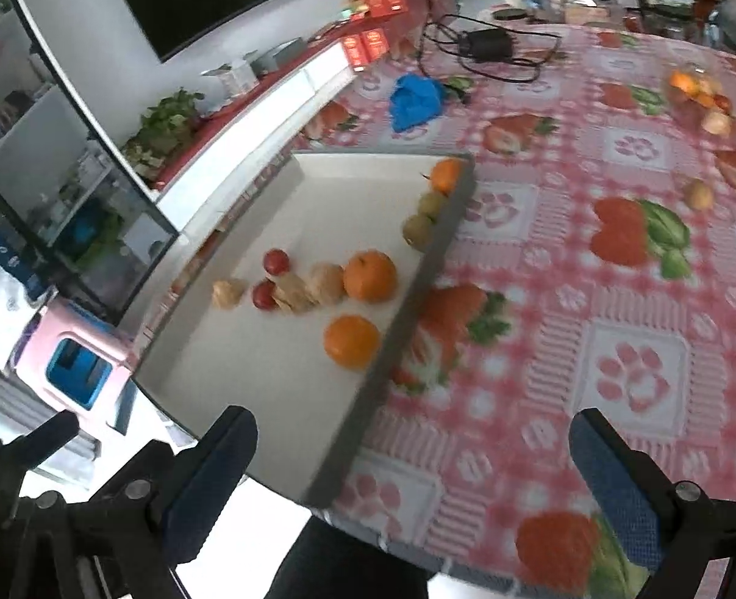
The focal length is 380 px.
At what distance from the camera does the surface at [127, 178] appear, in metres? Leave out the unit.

1.259

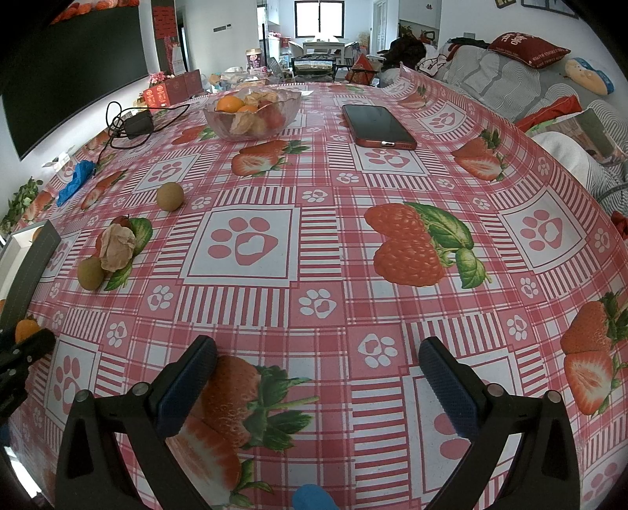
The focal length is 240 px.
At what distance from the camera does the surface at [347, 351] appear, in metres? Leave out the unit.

0.112

